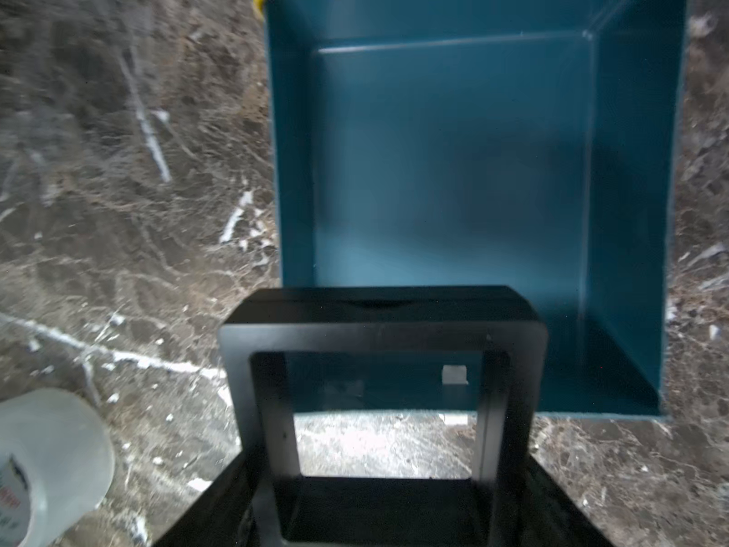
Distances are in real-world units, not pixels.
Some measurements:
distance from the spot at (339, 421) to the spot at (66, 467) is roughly 7 inches
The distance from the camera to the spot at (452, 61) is 8 inches.
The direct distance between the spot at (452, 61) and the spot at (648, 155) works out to 5 inches.
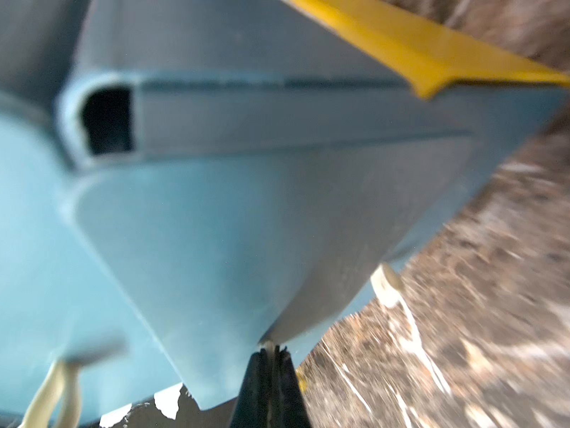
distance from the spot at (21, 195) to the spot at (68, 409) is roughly 3 inches
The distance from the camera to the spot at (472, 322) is 5 inches.
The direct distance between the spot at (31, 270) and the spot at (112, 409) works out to 6 inches.
